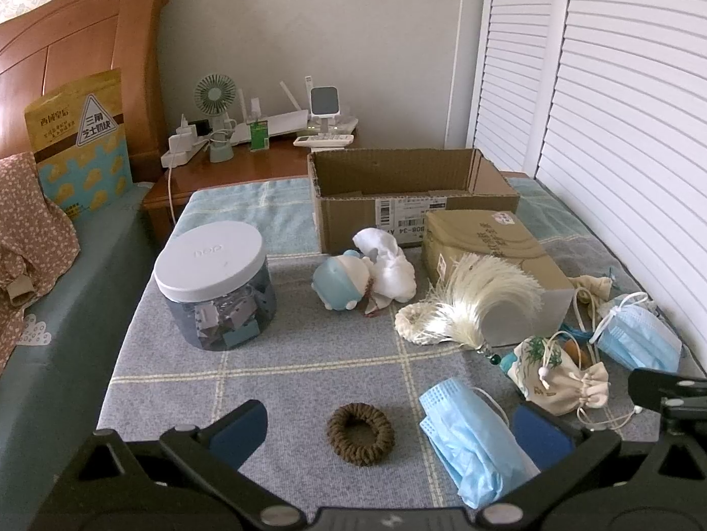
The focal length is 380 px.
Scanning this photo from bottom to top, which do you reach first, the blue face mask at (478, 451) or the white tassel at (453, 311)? the blue face mask
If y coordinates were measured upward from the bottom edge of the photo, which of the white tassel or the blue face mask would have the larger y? the white tassel
